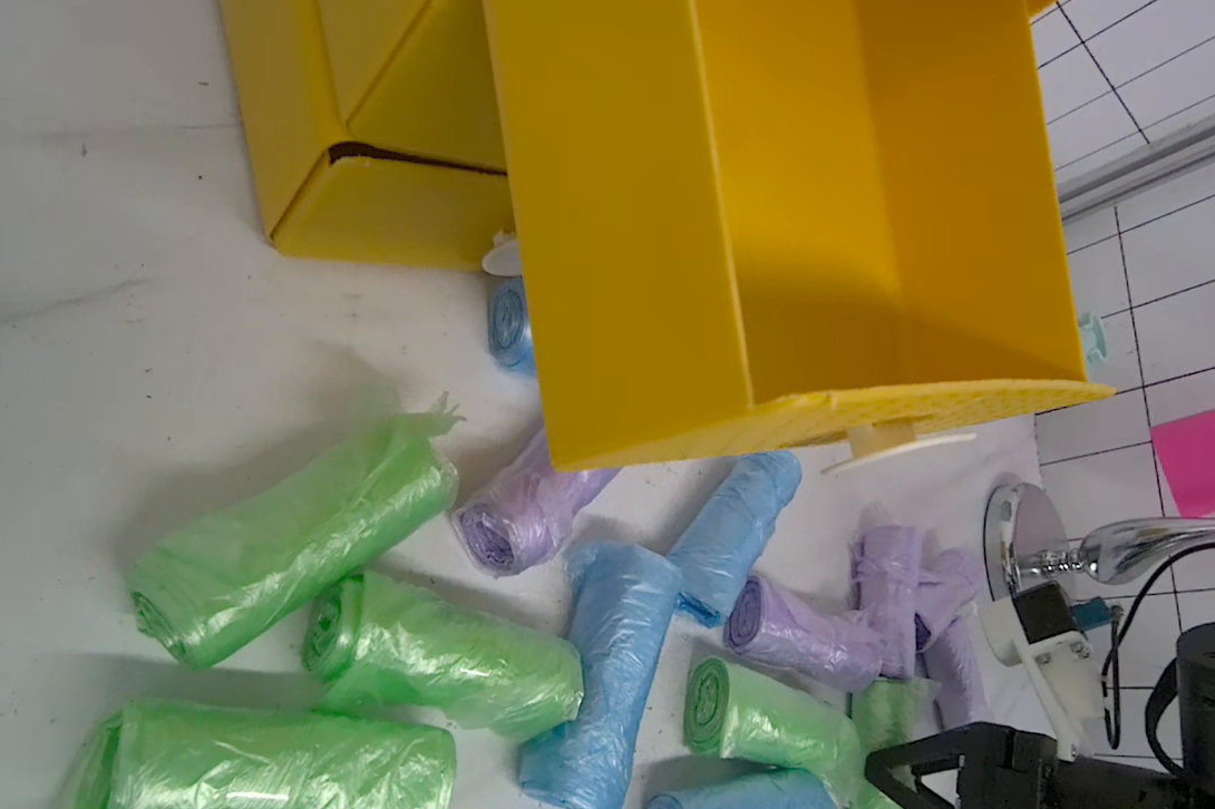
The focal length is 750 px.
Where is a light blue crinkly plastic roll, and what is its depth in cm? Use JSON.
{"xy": [575, 762], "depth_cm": 30.1}
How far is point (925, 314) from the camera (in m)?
0.280
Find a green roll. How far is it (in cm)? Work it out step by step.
Location: (255, 558)
Edge pixels: (273, 486), (335, 580)
Apparent span = sqrt((335 - 273)^2 + (580 - 486)^2) = 113 px
Physical span: about 3.5 cm
Depth = focal length * physical span / apparent span = 750 * 3.5 / 113 = 23.2 cm
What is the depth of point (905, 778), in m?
0.427
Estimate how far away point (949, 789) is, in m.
0.499
